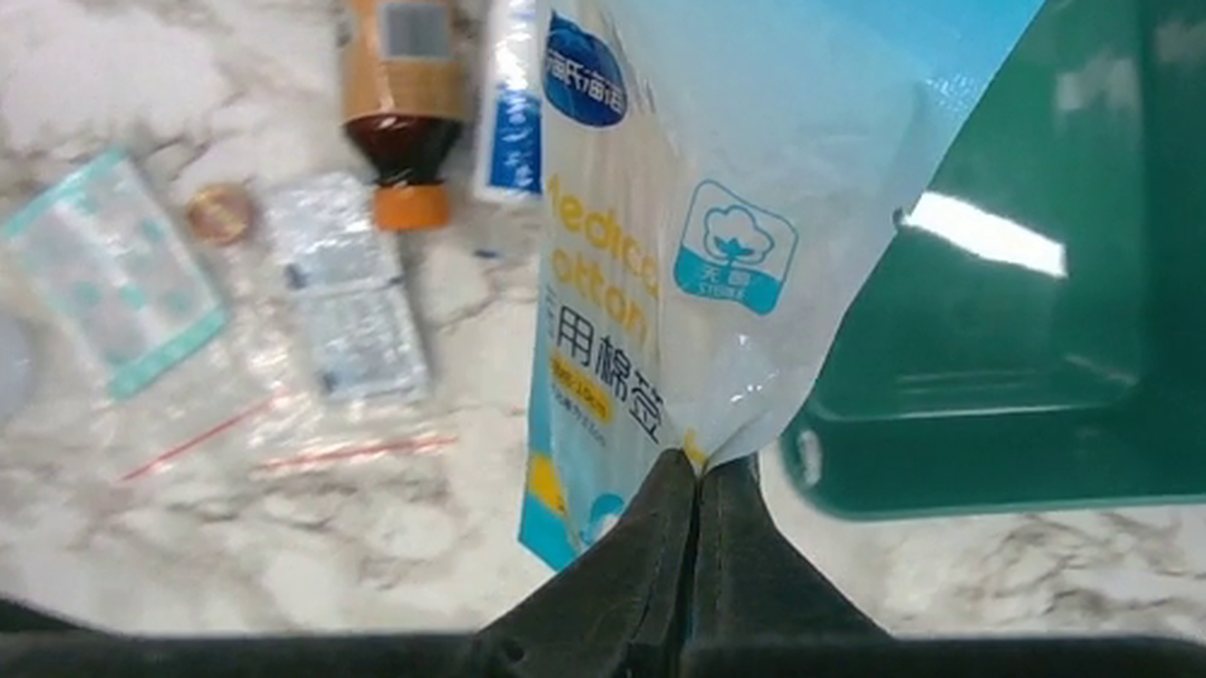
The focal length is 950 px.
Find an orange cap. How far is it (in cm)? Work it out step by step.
Location: (418, 206)
Endpoints: (374, 209), (446, 206)
Span in the image = sqrt((446 - 374)^2 + (209 - 206)^2) = 72 px
True span: about 2.7 cm
Depth = focal length * true span / span in the image = 950 * 2.7 / 72 = 35.6 cm
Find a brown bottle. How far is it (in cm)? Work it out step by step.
Location: (404, 73)
Endpoints: (343, 97), (463, 88)
Span in the image = sqrt((463 - 343)^2 + (97 - 88)^2) = 120 px
True span: about 4.4 cm
Depth = focal length * true span / span in the image = 950 * 4.4 / 120 = 34.8 cm
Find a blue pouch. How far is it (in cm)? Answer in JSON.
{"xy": [782, 13], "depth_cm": 11.5}
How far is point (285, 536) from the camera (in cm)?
41.5
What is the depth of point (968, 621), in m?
0.404
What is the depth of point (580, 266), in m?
0.159
